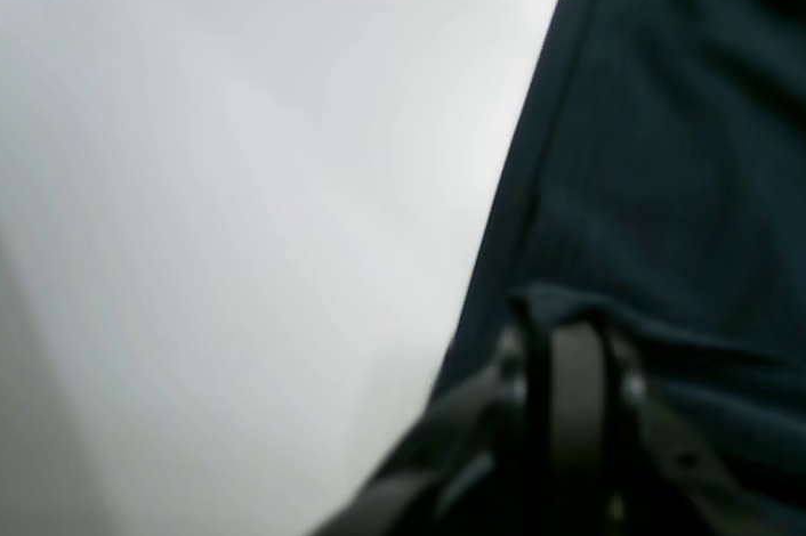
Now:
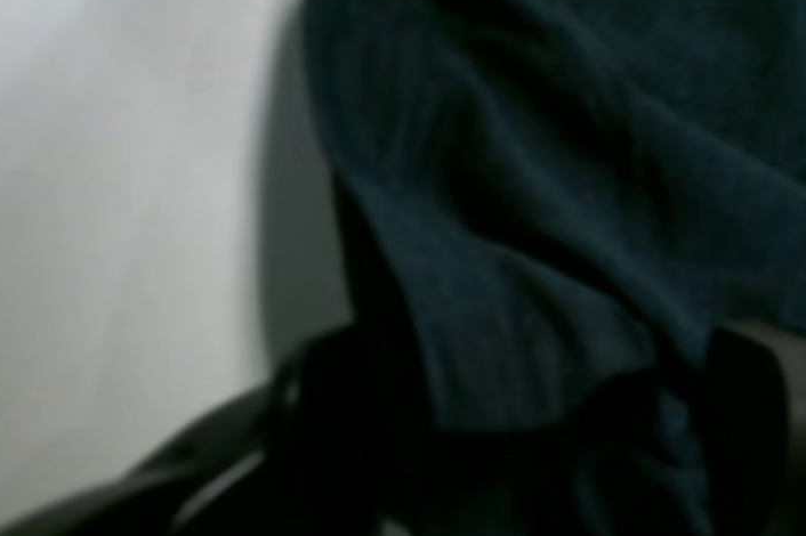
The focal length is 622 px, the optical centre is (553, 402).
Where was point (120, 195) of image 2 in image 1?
[402, 307]
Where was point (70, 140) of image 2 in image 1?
[383, 287]
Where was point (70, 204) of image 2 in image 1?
[384, 313]
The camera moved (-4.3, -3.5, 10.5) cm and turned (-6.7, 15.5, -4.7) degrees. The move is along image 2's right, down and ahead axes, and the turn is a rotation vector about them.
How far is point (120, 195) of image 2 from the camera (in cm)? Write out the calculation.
Match in image 1: (402, 307)
Lens distortion: small
Without the rotation = (402, 307) rotated by (6.7, -15.5, 4.7) degrees = (212, 194)
Shift in x = 212 - 120 = 92 px
Pixels from centre = 212 - 553 = -341 px
Depth = (focal length × move right - pixels from centre × move ahead) / shift = (622 × (-4.3) - (-341) × 10.5) / 92 = (-2674.6 - (-3580.5)) / 92 = 905.9 / 92 = 9.8 cm
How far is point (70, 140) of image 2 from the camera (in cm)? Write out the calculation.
Match in image 1: (383, 287)
Lens distortion: small
Without the rotation = (383, 287) rotated by (6.7, -15.5, 4.7) degrees = (188, 167)
Shift in x = 188 - 70 = 118 px
Pixels from centre = 188 - 553 = -365 px
Depth = (focal length × move right - pixels from centre × move ahead) / shift = (622 × (-4.3) - (-365) × 10.5) / 118 = (-2674.6 - (-3832.5)) / 118 = 1157.9 / 118 = 9.8 cm
